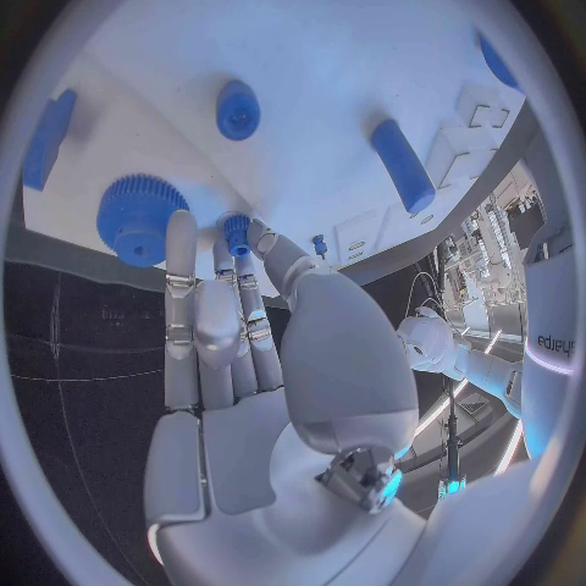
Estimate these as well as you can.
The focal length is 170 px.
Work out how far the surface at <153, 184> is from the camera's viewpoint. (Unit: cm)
6.2 centimetres
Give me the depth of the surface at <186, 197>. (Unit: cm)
8.4 centimetres
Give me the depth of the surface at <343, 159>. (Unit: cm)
8.1 centimetres
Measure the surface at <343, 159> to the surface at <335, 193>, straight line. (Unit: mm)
33 millimetres
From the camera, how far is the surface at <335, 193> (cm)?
11.4 centimetres
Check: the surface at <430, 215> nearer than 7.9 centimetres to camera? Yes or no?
No
